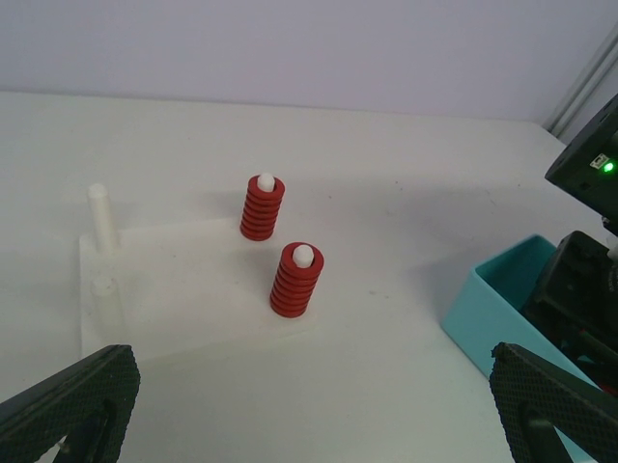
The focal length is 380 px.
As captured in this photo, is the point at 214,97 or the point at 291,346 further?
the point at 214,97

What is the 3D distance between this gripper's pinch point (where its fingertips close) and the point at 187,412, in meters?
0.17

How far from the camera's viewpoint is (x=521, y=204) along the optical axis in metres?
0.50

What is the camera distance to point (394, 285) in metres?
0.35

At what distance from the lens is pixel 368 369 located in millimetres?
279

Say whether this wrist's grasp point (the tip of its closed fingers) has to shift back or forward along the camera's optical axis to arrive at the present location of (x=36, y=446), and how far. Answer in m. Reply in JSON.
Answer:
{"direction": "back", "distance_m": 0.031}

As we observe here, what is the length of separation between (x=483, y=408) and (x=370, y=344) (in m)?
0.09

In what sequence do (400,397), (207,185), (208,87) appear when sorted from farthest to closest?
(208,87) > (207,185) > (400,397)

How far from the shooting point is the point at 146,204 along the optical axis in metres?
0.35

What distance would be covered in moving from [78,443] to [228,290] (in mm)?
206

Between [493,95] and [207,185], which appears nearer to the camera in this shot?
[207,185]

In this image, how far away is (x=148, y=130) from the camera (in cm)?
43.2

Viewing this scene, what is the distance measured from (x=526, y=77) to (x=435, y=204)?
37.9 cm

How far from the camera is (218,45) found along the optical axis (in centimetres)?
45.7

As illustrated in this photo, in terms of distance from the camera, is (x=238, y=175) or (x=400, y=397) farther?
(x=238, y=175)

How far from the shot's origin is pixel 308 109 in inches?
21.82

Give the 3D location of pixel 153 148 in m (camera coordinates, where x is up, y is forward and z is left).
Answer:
(0.096, 0.411, 0.169)

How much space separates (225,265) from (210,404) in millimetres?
106

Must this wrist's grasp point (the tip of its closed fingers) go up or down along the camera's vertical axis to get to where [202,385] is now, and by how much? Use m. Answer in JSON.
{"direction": "down", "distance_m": 0.063}

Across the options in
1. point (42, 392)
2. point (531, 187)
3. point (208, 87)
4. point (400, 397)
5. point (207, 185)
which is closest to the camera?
point (42, 392)

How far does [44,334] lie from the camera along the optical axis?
246mm

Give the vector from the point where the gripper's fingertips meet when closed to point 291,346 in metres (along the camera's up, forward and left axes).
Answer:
(-0.048, 0.184, 0.013)

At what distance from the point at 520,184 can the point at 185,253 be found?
18.63 inches

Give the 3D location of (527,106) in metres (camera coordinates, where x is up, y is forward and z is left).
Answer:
(0.241, 0.699, -0.410)

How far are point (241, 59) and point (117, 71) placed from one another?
0.15m

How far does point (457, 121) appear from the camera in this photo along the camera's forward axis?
2.138ft

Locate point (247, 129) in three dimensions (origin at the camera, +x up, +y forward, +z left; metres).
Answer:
(0.134, 0.479, 0.076)
